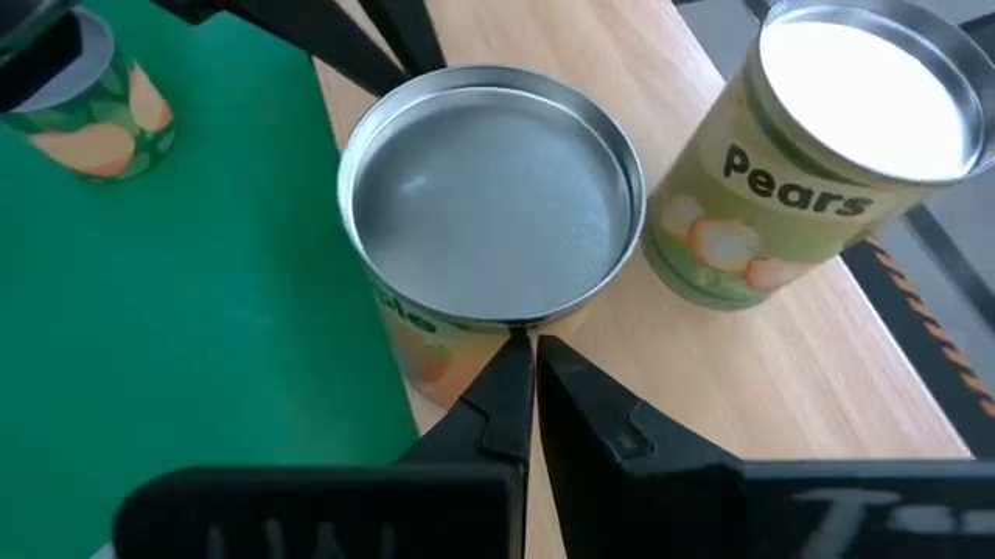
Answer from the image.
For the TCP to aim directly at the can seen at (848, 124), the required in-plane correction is 8 cm to the right and 5 cm up.
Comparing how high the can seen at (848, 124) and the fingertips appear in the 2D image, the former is higher.
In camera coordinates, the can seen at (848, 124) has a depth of 13 cm.
